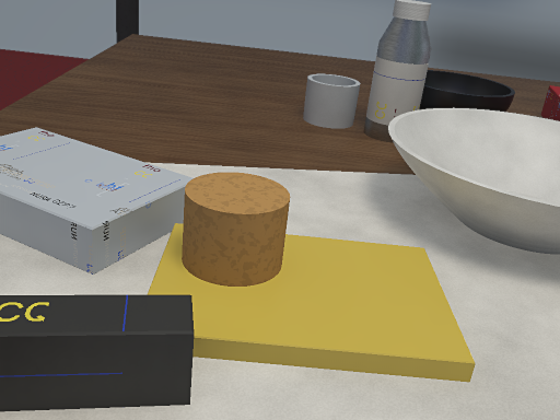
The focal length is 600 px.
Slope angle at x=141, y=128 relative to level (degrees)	0°
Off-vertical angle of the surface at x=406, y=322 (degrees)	90°
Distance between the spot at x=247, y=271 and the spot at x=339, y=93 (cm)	31.1 cm
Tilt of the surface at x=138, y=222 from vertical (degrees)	0°
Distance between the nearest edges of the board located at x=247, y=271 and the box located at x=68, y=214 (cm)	0.6 cm
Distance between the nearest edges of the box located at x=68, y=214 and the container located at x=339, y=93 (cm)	23.5 cm
